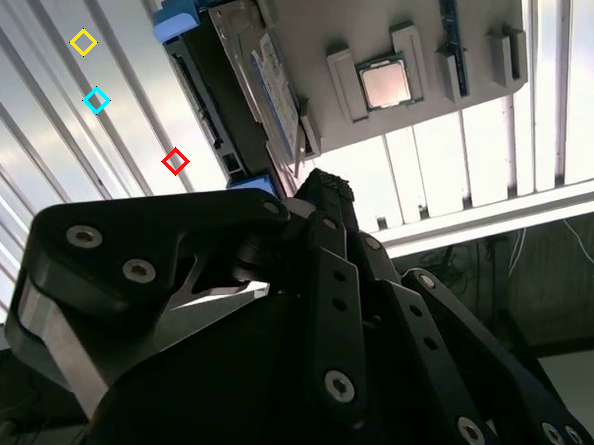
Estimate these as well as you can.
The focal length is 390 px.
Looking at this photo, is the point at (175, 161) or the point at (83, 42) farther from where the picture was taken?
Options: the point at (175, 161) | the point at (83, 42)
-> the point at (175, 161)
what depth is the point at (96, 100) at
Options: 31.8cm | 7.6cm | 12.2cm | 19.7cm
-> 31.8cm
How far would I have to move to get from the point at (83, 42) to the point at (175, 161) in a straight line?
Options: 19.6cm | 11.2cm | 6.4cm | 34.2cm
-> 11.2cm
